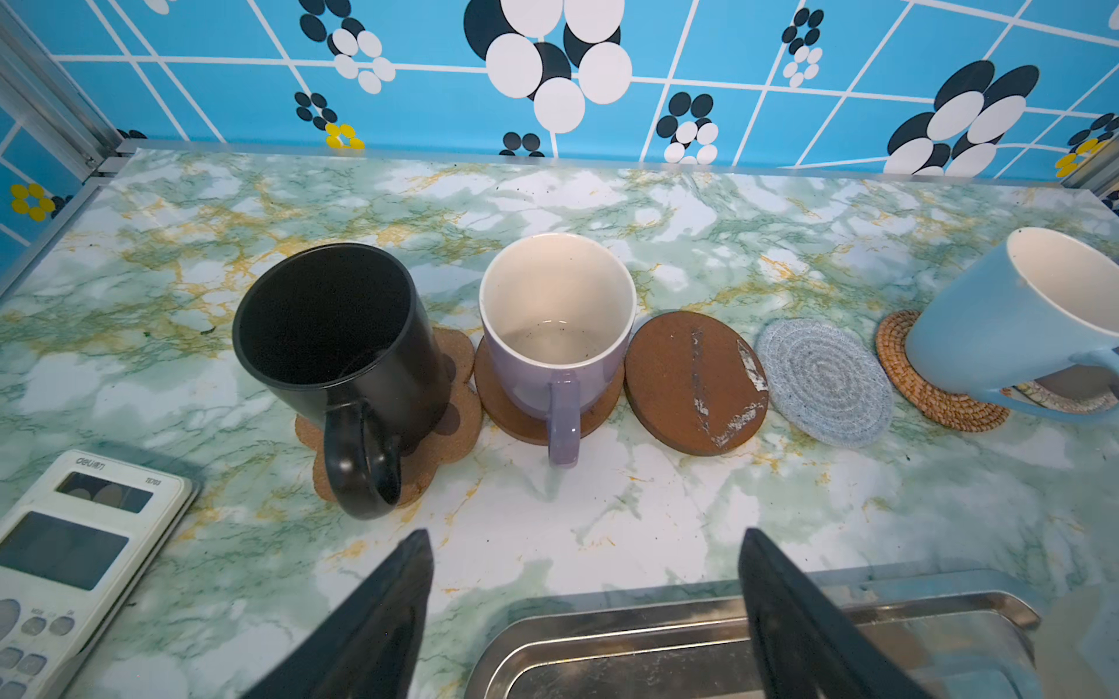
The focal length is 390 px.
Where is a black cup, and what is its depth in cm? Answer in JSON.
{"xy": [338, 338], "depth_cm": 24.5}
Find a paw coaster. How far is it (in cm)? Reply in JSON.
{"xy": [467, 394], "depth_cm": 27.7}
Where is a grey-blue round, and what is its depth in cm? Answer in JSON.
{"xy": [826, 382], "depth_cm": 30.9}
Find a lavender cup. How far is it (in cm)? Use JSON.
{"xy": [557, 327], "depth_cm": 29.5}
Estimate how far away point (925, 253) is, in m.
0.41
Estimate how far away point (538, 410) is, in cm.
24.2
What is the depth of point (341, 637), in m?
0.06
